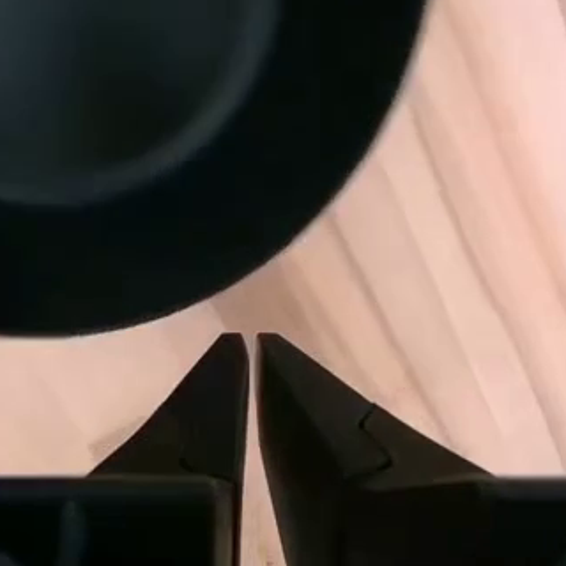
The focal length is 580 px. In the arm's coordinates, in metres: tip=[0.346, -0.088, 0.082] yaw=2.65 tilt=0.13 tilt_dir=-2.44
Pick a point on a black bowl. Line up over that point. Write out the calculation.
Black bowl: pixel (48, 112)
Where the gripper would land: (223, 248)
Gap right in the image ≈ -0.054 m
Gap up in the image ≈ 0.045 m
Image right, in the arm's axes = (cos(yaw), sin(yaw)) = (cos(2.65), sin(2.65)) = (-0.882, 0.472)
Image up, in the arm's axes = (-sin(yaw), cos(yaw)) = (-0.472, -0.882)
Move = gap right · image right + gap up · image up = -0.054 · (-0.882, 0.472) + 0.045 · (-0.472, -0.882) = (0.026, -0.065) m
New position = tip + move = (0.346, -0.088) + (0.026, -0.065) = (0.372, -0.153) m
Distance to move = √(0.026² + (-0.065)²) = 0.070 m
Lined up before moving (within 0.02 m)? 0.070 ≥ 0.02, so no
